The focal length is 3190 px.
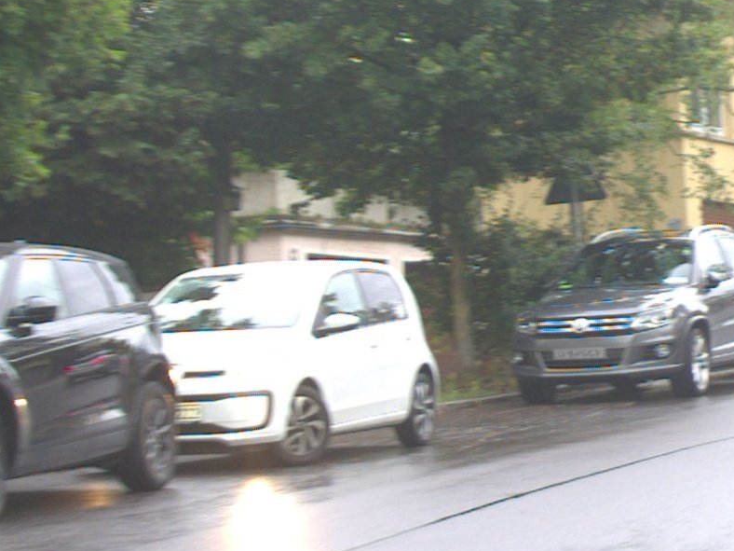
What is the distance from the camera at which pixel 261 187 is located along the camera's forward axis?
3487cm

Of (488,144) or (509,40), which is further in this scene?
(488,144)

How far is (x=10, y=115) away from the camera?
2362cm

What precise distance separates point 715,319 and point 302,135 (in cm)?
536

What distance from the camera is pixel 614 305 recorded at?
3046 centimetres

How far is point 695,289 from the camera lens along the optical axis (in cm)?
3090

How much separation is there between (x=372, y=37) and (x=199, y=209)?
15.3ft

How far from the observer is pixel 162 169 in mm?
31989

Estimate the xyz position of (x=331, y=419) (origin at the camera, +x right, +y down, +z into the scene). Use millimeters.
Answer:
(-252, 1006, 22589)

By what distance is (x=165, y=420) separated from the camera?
2016cm

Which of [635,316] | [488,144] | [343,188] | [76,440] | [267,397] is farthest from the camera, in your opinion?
[343,188]

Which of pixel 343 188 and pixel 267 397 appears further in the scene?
pixel 343 188

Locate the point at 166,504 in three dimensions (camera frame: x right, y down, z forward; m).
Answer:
(-1.19, 1.36, 19.10)

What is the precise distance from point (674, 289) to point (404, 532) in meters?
15.0

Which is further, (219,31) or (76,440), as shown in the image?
(219,31)

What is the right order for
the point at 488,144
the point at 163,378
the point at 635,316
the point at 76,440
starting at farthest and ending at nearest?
the point at 488,144
the point at 635,316
the point at 163,378
the point at 76,440

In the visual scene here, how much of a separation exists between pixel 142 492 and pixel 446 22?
1387 centimetres

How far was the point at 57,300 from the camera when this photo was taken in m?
18.8

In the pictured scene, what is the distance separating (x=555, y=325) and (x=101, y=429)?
12.6 metres

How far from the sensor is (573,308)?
1211 inches

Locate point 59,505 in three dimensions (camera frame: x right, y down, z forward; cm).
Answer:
(-186, 138, 1933)

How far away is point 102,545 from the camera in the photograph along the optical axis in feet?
53.6

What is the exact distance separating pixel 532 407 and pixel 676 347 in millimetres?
1583
